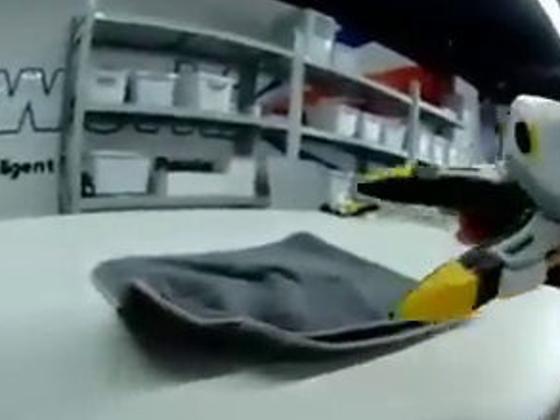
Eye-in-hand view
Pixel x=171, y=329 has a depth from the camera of thirty-two centimetres.
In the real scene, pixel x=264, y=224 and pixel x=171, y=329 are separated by seventy-seven centimetres, point to point.
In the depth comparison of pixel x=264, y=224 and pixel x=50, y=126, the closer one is pixel x=264, y=224.
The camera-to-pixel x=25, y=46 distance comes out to two hundred twenty-seven centimetres.
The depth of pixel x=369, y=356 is thirty-one centimetres.
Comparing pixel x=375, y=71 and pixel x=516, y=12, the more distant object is pixel x=375, y=71.
